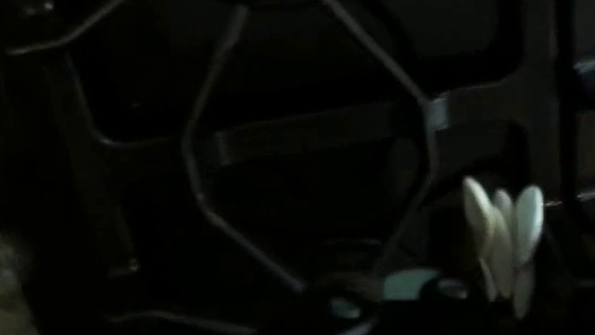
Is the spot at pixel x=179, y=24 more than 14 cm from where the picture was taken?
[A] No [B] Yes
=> B
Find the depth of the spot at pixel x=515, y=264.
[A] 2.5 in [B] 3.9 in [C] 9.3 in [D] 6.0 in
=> D
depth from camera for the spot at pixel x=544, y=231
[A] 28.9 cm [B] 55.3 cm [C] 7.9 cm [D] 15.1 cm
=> D
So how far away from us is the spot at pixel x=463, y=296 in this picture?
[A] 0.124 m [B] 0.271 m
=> A
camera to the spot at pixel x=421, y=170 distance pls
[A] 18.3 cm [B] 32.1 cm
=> B
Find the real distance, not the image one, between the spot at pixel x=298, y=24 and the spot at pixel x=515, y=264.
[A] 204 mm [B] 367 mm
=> A
